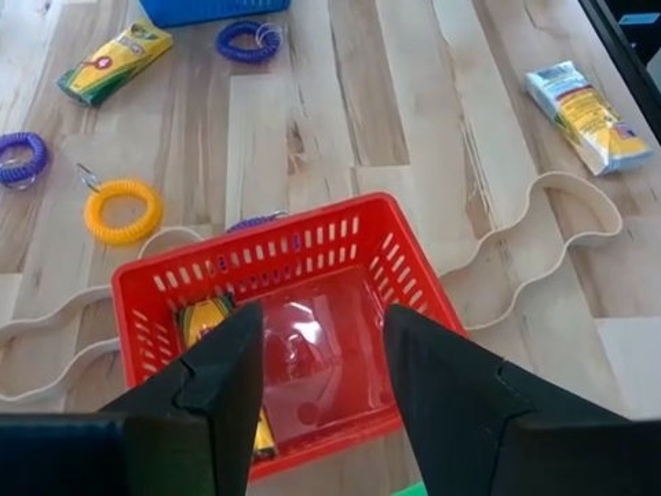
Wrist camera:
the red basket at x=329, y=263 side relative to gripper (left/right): right
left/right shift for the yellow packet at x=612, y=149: right: 20.9 cm
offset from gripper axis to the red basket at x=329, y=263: right: 1.8 cm, down: 4.5 cm
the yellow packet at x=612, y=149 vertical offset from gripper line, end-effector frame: up: 1.9 cm
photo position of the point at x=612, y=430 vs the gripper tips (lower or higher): lower
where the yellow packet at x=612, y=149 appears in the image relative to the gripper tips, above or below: above
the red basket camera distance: 27.3 cm
